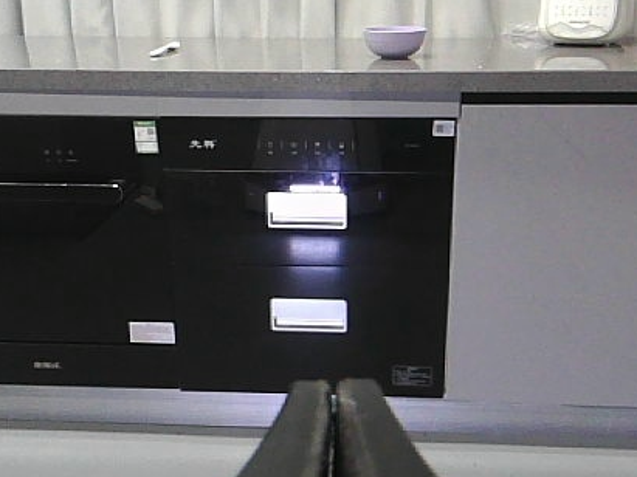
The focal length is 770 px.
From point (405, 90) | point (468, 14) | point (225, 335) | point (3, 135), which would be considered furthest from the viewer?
point (468, 14)

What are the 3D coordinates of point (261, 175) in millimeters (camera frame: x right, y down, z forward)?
(-115, -125, 1532)

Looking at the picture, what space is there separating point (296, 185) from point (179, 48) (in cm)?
49.8

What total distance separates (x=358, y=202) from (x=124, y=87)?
1.652 feet

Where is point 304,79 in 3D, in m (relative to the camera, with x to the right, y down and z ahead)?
(-0.026, -0.299, 1.448)

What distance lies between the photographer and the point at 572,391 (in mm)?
1628

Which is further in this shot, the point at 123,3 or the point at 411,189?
the point at 123,3

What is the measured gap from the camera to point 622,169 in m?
1.447

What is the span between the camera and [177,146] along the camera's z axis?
5.005 ft

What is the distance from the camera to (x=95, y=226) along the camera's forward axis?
62.89 inches

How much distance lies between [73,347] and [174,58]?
2.198 ft

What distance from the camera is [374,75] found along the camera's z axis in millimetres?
1430

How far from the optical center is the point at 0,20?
213.1cm

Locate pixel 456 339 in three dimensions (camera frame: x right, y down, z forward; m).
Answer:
(0.291, 0.215, 1.612)

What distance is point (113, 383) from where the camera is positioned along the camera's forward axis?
68.22 inches

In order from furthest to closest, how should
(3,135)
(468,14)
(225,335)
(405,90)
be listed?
(468,14), (225,335), (3,135), (405,90)

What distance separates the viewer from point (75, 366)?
5.653 feet

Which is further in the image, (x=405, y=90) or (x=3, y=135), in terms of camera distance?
(x=3, y=135)

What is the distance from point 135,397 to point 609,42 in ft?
4.375

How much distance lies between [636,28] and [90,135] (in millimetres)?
1354

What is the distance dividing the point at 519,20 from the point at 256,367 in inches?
43.94

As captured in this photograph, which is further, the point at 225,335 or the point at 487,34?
the point at 487,34

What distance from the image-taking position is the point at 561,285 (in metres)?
1.544
